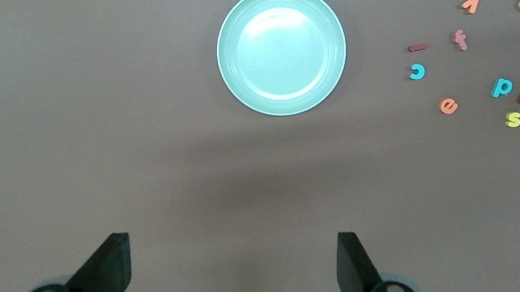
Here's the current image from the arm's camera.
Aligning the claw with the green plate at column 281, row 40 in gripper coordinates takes 49 millimetres to the right and 133 millimetres up.
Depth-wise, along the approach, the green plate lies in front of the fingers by 403 millimetres.
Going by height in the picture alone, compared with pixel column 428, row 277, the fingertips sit higher.
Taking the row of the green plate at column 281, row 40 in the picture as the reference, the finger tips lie below it.
